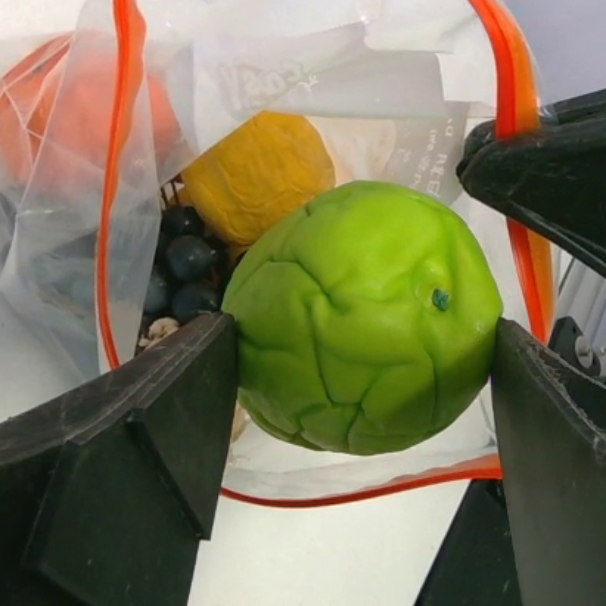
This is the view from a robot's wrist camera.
For a two-finger grasp, how wide is the wrinkled green ball @ column 363, row 297? Tell me briefly.
Answer: Roughly 5.7 centimetres.
Checking: how far is the wrinkled green ball @ column 363, row 297 from my camera right now? Tell me briefly.
Answer: The camera is 12.7 centimetres from the wrinkled green ball @ column 363, row 297.
